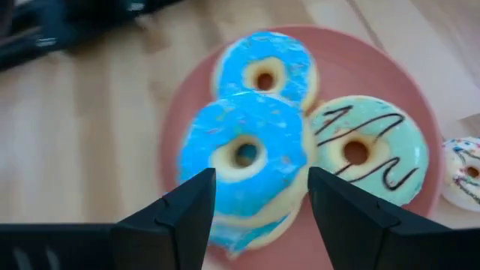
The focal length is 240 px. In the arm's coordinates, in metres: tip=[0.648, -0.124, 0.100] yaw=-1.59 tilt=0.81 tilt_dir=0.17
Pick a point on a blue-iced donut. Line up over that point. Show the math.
Blue-iced donut: at (265, 64)
Going straight down, the gripper lands at: (266, 184)
Gap right in the image ≈ 0.001 m
Gap up in the image ≈ 0.095 m
Image right, in the arm's axes = (cos(yaw), sin(yaw)) = (cos(-1.59), sin(-1.59)) = (-0.019, -1.000)
Image up, in the arm's axes = (-sin(yaw), cos(yaw)) = (1.000, -0.019)
Move = gap right × image right + gap up × image up = 0.001 × (-0.019, -1.000) + 0.095 × (1.000, -0.019) = (0.095, -0.003) m
Goal = tip + move = (0.648, -0.124) + (0.095, -0.003) = (0.743, -0.127) m
Length of the move = √(0.095² + (-0.003)²) = 0.095 m
Lined up to begin with (within 0.02 m)? 0.095 ≥ 0.02, so no
